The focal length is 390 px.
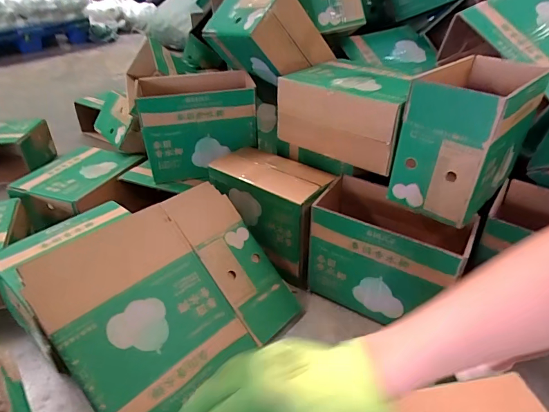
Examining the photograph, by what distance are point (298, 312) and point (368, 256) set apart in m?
0.188

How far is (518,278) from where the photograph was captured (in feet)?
0.947

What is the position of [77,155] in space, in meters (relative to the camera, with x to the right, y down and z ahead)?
(-0.537, -0.136, 1.061)

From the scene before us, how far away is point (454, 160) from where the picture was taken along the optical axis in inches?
23.73

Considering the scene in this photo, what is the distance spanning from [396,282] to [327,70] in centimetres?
45.6

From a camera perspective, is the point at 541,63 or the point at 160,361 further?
the point at 541,63

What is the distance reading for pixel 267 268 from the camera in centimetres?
78.7

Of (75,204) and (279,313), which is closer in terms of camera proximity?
(279,313)

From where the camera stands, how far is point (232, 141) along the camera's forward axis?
0.931 m

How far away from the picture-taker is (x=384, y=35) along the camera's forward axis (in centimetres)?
102.6

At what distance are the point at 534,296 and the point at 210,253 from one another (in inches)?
21.79

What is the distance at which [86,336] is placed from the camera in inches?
23.07

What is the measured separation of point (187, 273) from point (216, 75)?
50.3cm

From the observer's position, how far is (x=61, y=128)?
1.552 meters

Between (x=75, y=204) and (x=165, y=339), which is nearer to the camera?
(x=165, y=339)

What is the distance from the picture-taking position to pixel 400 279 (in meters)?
0.681

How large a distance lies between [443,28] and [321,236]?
65.0 centimetres

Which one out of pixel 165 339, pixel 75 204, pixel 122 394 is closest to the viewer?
pixel 122 394

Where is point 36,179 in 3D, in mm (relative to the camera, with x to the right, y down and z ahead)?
(-583, -65, 957)

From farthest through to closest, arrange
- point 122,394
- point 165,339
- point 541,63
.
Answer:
point 541,63 > point 165,339 > point 122,394

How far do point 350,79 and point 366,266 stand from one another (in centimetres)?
36.5

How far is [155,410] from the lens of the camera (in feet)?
1.903

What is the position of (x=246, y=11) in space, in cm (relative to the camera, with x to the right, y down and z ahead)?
(-6.1, -42.5, 85.0)
